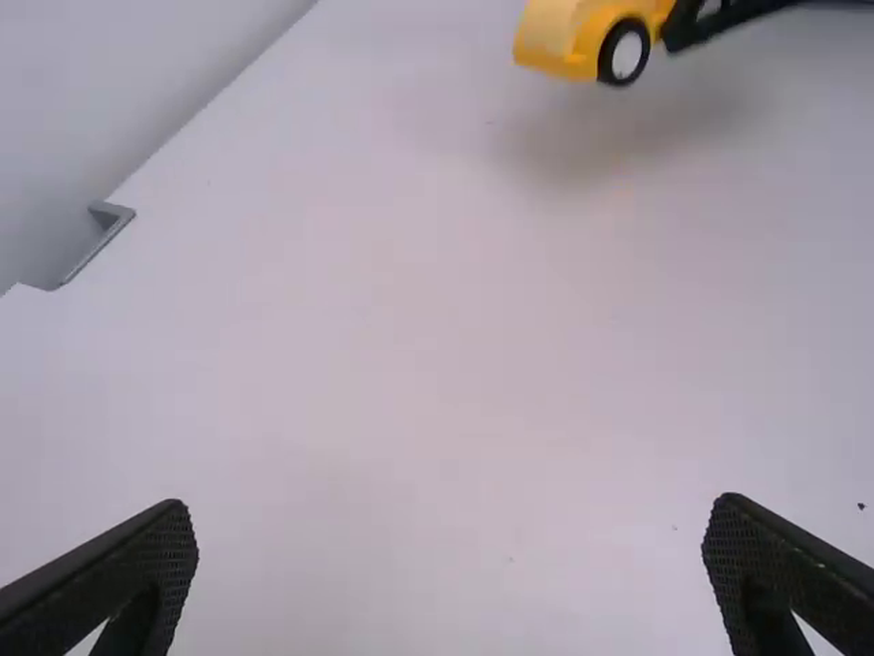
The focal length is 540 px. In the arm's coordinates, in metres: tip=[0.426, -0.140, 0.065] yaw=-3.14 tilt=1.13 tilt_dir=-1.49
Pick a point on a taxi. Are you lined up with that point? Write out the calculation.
Taxi: at (581, 33)
Going straight down, the gripper lands at: (499, 627)
Offset right in the image: about 0.053 m
Offset up in the image: about 0.199 m
Image right, in the arm's axes = (cos(yaw), sin(yaw)) = (cos(-3.14), sin(-3.14)) = (-1.000, -0.002)
Image up, in the arm's axes = (-sin(yaw), cos(yaw)) = (0.002, -1.000)
Move = offset right * image right + offset up * image up = 0.053 * (-1.000, -0.002) + 0.199 * (0.002, -1.000) = (-0.053, -0.199) m
New position = tip + move = (0.426, -0.140) + (-0.053, -0.199) = (0.373, -0.339) m
Length of the move = sqrt((-0.053)^2 + (-0.199)^2) = 0.206 m
Lined up (within 0.02 m)? 0.206 >= 0.02, so no
